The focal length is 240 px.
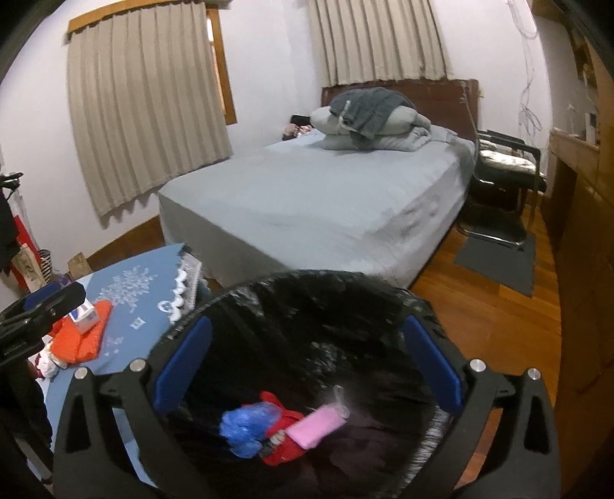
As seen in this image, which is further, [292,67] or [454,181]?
[292,67]

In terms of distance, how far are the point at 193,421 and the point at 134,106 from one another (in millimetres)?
2388

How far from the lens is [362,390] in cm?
27.6

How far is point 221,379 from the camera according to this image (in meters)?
0.293

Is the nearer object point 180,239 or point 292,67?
point 180,239

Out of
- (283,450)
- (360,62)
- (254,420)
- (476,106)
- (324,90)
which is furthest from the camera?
(324,90)

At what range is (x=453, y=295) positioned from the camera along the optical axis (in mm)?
859

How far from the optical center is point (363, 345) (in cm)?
30.8

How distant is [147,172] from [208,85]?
1.082 m

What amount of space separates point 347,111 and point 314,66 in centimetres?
185.3

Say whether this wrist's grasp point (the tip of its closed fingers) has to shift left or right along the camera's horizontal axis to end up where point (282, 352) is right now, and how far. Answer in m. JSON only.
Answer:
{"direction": "left", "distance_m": 0.040}

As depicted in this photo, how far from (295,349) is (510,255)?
4.368ft

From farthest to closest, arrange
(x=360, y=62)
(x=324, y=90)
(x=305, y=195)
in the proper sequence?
1. (x=324, y=90)
2. (x=360, y=62)
3. (x=305, y=195)

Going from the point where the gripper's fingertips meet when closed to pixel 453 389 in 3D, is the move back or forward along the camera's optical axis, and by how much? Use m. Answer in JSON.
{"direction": "back", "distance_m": 0.068}

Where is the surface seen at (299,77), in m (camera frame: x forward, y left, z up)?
(2.482, 0.118, 2.310)

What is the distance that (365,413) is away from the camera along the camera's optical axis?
0.816 feet

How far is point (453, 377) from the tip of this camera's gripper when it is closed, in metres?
0.083

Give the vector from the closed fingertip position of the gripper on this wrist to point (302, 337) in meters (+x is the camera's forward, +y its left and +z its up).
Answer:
(0.216, 0.011, -0.095)

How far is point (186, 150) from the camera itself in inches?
75.70

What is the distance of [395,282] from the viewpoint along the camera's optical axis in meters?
0.694

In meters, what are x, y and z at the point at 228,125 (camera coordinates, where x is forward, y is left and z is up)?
(2.205, 0.885, 1.391)

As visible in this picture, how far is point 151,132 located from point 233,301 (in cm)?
219.8

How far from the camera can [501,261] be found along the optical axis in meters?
0.948

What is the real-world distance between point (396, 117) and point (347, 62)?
146.5 centimetres

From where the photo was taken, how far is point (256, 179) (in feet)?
3.500

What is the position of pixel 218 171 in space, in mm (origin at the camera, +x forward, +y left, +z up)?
(1449, 615, 551)

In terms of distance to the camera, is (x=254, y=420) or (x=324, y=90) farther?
(x=324, y=90)
